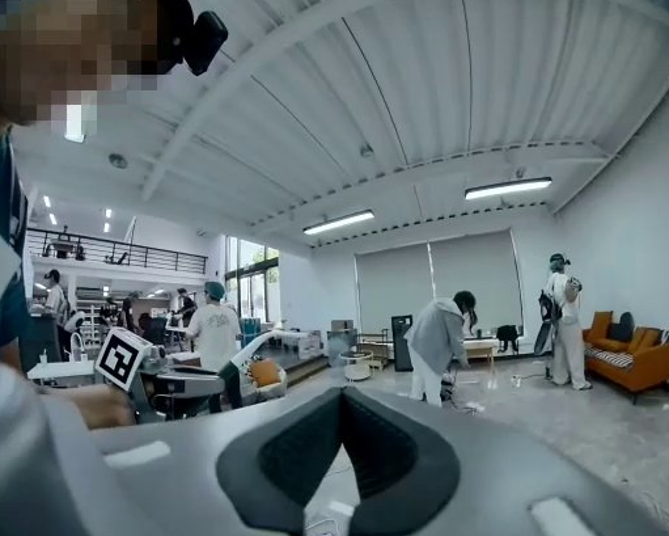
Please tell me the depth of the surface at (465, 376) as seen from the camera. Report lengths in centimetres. approximately 254.6 cm
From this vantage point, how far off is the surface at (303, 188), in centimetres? approximately 268.7 cm
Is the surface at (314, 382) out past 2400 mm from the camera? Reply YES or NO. YES
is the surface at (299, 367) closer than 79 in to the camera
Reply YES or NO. NO
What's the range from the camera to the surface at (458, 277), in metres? approximately 3.701 m
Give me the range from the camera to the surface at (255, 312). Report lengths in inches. approximately 237.4 in
